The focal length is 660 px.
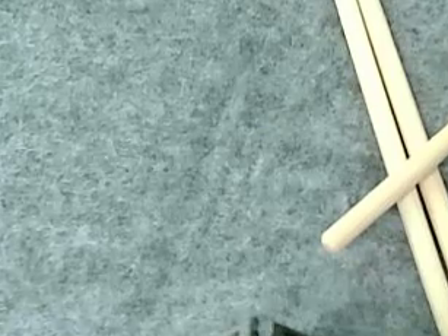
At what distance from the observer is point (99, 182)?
6.56 inches

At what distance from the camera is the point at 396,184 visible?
0.154 m

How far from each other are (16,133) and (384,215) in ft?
0.307

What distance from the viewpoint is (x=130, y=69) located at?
0.579 ft

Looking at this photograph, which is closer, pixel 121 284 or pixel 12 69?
pixel 121 284

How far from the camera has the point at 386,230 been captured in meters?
0.154

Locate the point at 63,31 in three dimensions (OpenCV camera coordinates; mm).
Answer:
(-41, -35, 183)

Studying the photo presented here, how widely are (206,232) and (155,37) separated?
0.179ft

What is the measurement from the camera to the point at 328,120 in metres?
0.165

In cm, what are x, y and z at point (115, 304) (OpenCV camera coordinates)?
(-2.5, 3.2, 15.6)

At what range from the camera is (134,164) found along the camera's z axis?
0.167 meters

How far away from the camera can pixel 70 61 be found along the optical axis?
0.589 ft

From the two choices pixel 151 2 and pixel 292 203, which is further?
pixel 151 2

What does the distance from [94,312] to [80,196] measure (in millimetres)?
29

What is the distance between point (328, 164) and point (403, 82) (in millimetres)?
28

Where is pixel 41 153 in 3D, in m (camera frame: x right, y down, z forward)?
(-0.044, -0.003, 0.172)

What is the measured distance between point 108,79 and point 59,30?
0.020m

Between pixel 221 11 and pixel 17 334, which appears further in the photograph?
pixel 221 11

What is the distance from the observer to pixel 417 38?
171 mm

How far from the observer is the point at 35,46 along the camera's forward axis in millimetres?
182
